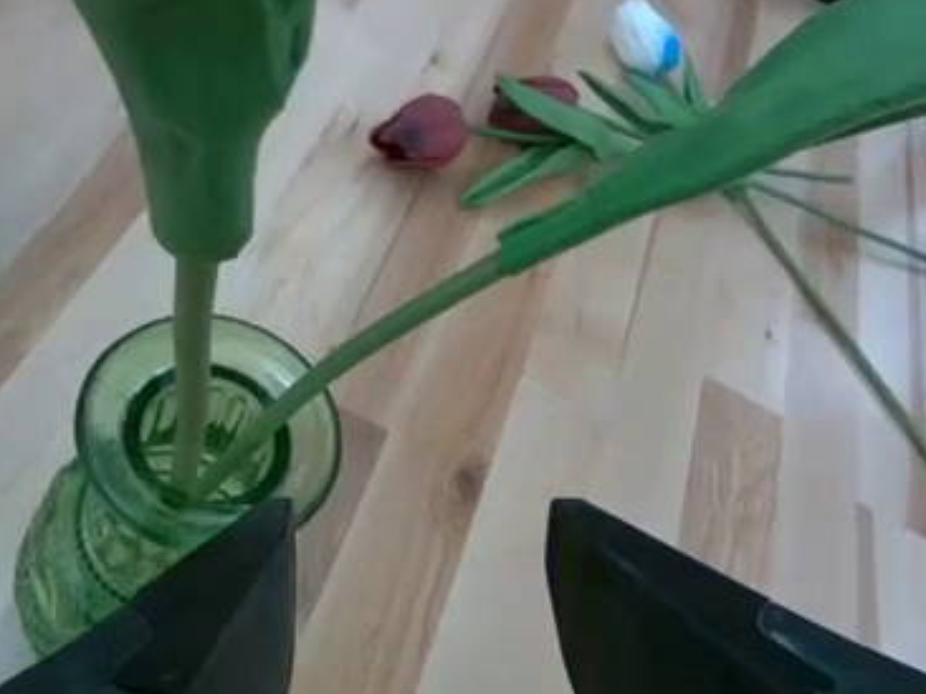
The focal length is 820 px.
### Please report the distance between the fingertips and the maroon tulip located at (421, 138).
11.9 in.

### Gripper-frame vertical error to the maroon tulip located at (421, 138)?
1.5 in up.

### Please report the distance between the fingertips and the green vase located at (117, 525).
2.4 in.

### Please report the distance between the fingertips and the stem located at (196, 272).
1.8 in.

